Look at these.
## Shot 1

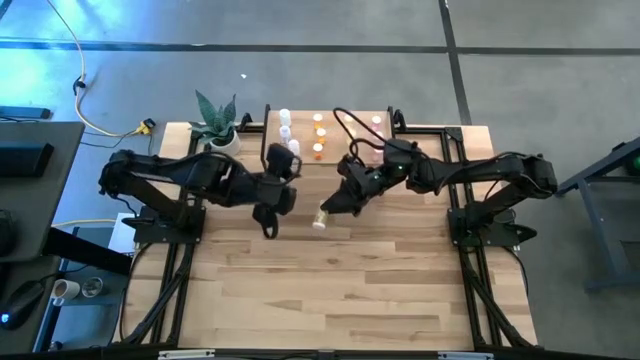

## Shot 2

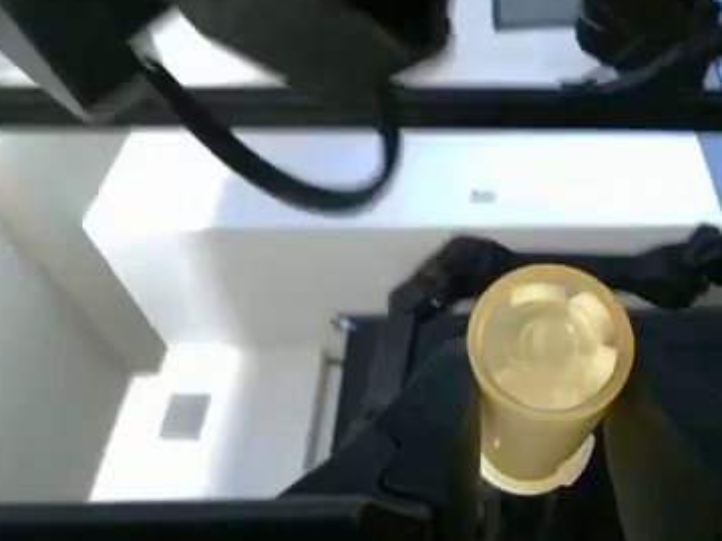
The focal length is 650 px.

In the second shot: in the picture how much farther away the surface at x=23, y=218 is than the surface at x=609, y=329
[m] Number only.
2.77
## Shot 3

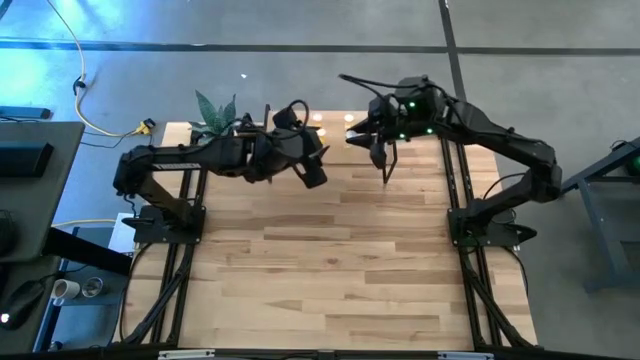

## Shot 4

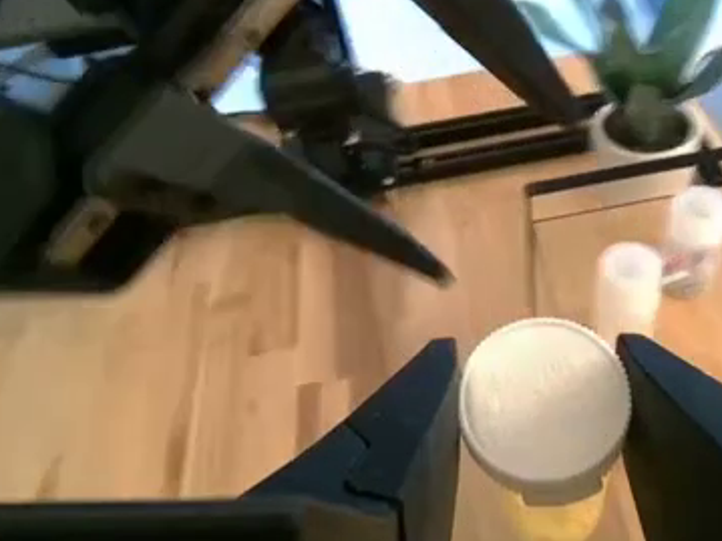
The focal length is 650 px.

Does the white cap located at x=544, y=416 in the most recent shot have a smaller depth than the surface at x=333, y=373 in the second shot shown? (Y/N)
Y
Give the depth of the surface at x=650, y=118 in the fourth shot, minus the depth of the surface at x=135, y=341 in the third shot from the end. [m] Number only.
-2.87
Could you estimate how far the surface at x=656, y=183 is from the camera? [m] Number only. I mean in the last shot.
0.41
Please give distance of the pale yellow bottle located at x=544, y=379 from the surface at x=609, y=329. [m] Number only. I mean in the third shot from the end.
0.01
